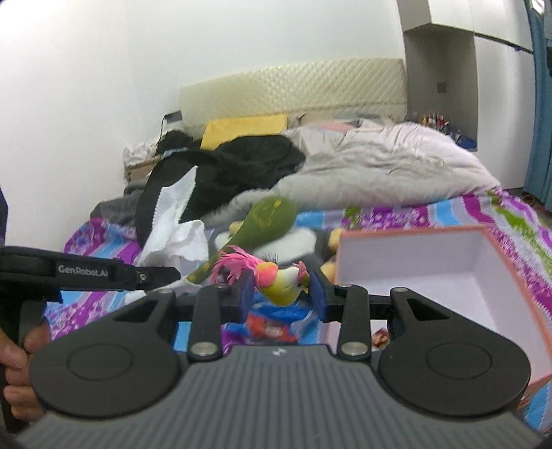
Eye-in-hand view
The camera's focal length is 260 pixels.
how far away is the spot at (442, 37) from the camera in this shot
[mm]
1300
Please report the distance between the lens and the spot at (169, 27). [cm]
161.3
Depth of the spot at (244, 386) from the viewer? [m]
0.044
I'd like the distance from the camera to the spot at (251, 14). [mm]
1562
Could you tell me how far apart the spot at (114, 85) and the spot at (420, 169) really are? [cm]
214.3
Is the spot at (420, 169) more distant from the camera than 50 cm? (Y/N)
Y.
